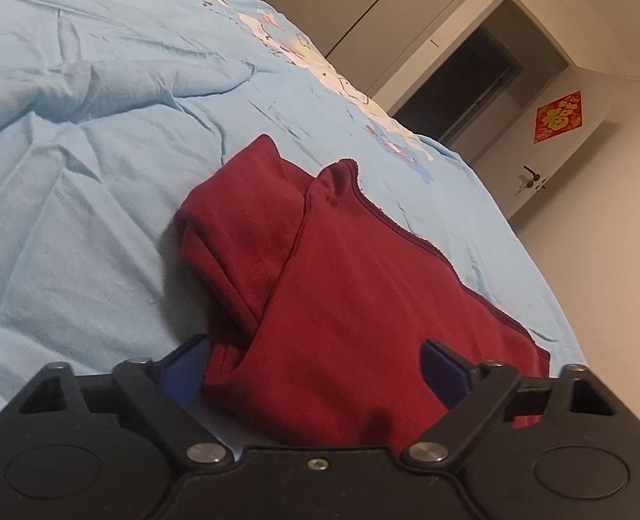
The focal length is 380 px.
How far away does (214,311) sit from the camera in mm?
155

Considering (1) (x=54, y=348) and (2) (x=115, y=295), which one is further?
(2) (x=115, y=295)

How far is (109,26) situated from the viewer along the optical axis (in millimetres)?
237

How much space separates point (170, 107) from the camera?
23.0 centimetres

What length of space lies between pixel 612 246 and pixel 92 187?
2322 millimetres

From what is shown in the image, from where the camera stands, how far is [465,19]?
2.289 meters

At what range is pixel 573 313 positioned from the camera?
1.707 meters

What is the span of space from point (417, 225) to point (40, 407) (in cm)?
46.8

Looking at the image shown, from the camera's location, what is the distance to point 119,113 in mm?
184

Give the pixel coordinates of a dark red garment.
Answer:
(339, 304)

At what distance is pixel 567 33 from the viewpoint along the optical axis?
2.151m

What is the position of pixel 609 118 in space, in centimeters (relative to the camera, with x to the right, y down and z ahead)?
(225.1, -108.3, 213.8)

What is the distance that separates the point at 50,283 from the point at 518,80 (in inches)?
172.56

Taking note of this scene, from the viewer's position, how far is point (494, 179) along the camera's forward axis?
247.7cm

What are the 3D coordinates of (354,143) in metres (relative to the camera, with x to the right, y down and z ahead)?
(0.054, -0.183, 0.579)

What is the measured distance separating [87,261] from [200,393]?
0.212 feet

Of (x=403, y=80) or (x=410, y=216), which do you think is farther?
(x=403, y=80)

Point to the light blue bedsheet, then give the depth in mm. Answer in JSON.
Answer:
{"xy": [36, 157], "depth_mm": 120}

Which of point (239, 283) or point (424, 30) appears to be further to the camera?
point (424, 30)
